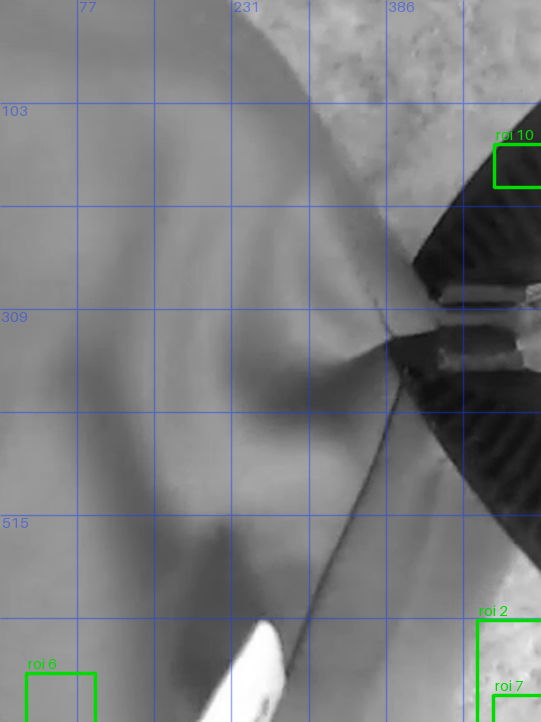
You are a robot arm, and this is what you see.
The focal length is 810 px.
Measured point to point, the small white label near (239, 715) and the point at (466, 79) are 0.104 meters apart.
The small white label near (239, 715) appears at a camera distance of 0.121 meters.
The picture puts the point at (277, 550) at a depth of 0.124 meters.
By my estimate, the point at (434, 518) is 0.129 meters from the camera.
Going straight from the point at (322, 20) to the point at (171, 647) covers 0.095 meters.
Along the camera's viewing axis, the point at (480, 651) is 0.139 meters out.
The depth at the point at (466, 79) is 0.131 meters.
